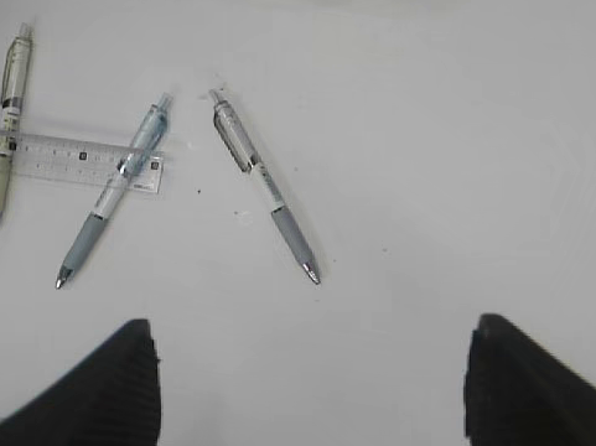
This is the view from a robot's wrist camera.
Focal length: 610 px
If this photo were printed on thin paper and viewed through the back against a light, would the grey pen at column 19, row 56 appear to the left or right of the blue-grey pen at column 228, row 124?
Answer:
Right
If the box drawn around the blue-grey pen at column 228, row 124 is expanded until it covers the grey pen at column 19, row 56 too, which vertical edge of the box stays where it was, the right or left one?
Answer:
Right
